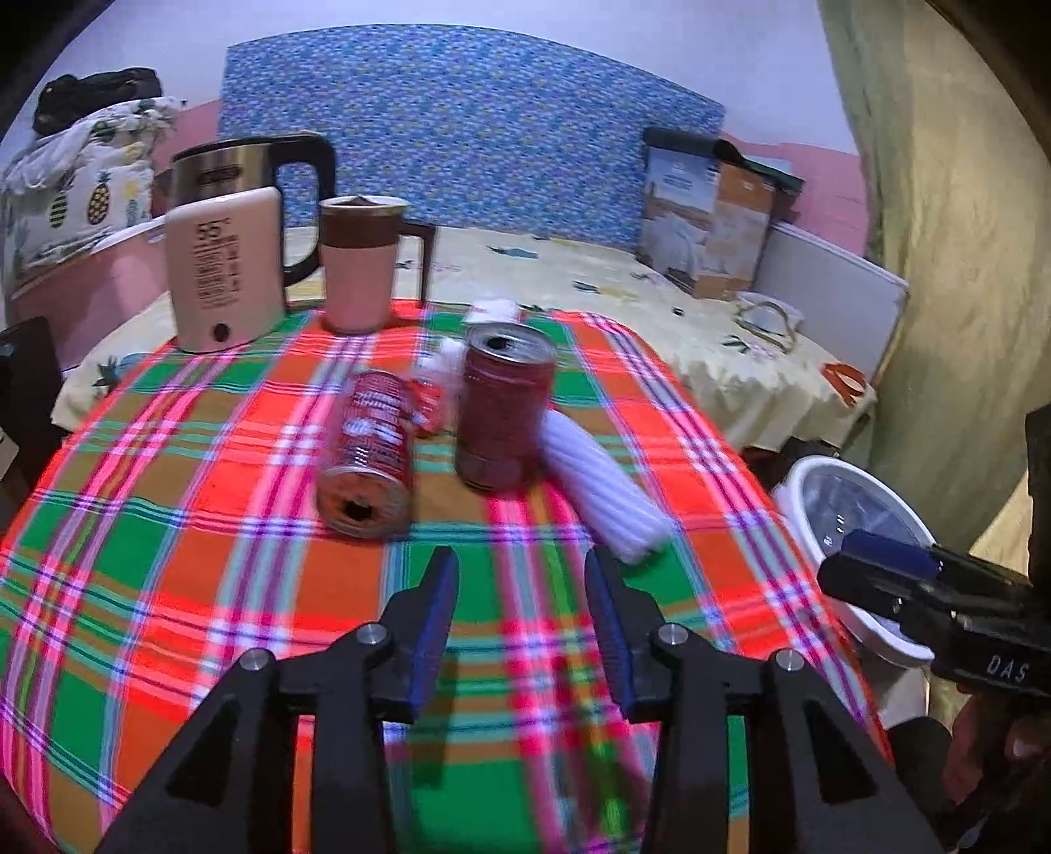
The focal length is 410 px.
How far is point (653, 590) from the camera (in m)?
0.196
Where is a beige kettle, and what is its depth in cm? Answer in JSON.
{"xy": [224, 263], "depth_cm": 27.9}
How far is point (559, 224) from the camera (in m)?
1.364
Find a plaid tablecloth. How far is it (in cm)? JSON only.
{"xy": [198, 526], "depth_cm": 17.1}
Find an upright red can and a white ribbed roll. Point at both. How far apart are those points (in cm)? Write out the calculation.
Upright red can: pixel (503, 414), depth ≈ 20.5 cm
White ribbed roll: pixel (602, 493), depth ≈ 21.0 cm
Offset across the image ≈ 6.6 cm
Depth offset = 21.0 - 20.5 = 0.5 cm
Straight-line distance = sqrt(offset across the image^2 + depth offset^2) = sqrt(6.6^2 + 0.5^2) = 6.6 cm
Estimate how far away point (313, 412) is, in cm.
26.5
